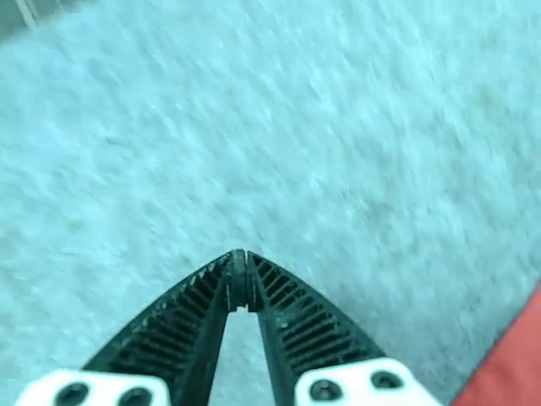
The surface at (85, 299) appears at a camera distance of 20.6 cm.
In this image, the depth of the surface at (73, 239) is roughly 21.3 cm.
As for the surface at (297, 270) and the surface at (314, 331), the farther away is the surface at (297, 270).
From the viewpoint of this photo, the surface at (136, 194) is 21.5 cm away.
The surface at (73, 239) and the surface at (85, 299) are 3.3 cm apart.
